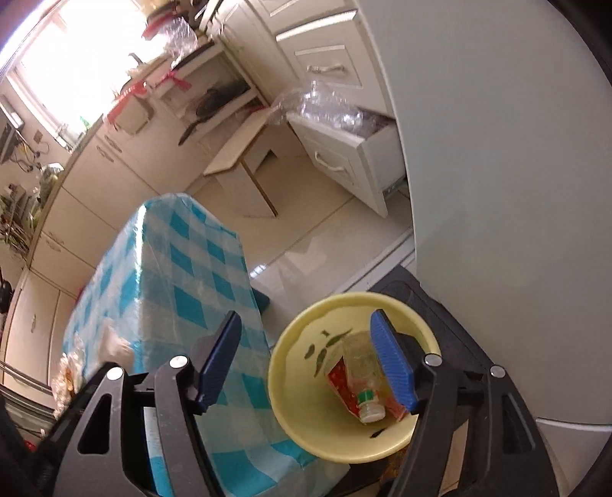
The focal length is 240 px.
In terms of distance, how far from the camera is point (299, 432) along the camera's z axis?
0.761ft

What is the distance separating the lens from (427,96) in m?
0.12

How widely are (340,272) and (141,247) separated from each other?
0.48 metres

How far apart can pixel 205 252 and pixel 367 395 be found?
1.345 ft

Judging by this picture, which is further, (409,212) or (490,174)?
(409,212)

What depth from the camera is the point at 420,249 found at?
32.2cm

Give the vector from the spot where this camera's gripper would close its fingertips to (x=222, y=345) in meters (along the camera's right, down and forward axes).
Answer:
(-0.034, -0.001, -0.045)

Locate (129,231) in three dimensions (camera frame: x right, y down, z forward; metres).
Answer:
(-0.314, -0.045, 0.332)

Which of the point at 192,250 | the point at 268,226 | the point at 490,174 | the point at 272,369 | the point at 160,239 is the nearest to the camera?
the point at 490,174

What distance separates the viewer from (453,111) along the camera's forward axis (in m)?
0.11

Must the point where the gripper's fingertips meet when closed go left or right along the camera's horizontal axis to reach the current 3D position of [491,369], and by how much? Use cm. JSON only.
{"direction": "right", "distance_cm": 6.8}

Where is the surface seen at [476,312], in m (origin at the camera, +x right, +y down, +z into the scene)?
(0.251, 0.082, 0.275)

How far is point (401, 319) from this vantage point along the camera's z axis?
0.880 feet

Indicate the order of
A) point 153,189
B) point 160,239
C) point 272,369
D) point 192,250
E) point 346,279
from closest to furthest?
1. point 272,369
2. point 160,239
3. point 192,250
4. point 346,279
5. point 153,189

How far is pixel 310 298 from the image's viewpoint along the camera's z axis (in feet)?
2.04

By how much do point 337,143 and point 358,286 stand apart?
34.2 centimetres

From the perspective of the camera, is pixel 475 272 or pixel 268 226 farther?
pixel 268 226

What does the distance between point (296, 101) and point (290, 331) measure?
0.53 meters

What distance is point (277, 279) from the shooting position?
2.283ft

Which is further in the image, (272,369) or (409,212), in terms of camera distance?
(409,212)

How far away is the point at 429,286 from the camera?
1.259 ft

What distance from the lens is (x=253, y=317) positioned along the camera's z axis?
1.514 ft

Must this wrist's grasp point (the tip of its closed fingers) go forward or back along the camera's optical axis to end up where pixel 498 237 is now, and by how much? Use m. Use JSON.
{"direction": "forward", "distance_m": 0.026}

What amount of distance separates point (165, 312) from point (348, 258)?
48.9 centimetres

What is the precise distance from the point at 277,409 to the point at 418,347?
0.801ft

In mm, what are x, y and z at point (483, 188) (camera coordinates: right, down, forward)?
(137, -53, 138)

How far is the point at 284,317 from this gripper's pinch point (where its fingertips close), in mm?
516
